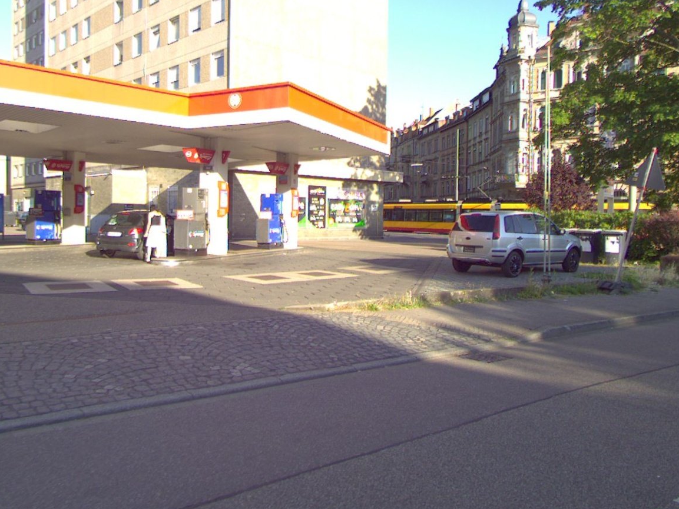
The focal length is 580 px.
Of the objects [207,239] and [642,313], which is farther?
[207,239]

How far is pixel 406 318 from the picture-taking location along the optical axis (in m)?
8.93

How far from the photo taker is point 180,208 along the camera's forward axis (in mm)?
16256

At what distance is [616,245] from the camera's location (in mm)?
18321

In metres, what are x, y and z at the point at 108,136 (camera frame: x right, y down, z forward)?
(-7.22, -3.56, 17.34)

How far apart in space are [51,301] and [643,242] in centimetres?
1724

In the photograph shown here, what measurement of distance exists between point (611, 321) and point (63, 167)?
1852 cm

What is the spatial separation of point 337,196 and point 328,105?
19.1 metres

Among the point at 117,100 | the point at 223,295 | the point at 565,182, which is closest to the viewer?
the point at 223,295

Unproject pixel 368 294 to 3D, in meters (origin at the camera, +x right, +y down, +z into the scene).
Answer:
(0.51, 0.71, 11.15)

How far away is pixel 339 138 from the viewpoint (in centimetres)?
1813

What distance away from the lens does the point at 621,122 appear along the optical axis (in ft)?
78.5

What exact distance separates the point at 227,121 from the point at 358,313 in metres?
8.02

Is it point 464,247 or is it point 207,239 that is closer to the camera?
point 464,247

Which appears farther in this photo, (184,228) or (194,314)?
(184,228)

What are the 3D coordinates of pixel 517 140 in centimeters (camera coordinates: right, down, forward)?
(1755, -1103, 6124)

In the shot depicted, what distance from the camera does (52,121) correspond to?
48.1 ft

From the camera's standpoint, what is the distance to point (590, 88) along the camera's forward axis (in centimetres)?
2679

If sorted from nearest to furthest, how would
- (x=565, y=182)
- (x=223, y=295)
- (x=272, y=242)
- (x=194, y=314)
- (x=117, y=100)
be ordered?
(x=194, y=314)
(x=223, y=295)
(x=117, y=100)
(x=272, y=242)
(x=565, y=182)

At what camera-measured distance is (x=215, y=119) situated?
1505 cm

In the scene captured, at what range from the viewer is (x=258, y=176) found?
30232mm

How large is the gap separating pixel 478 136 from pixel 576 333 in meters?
75.4

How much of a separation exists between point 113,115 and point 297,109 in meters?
4.58
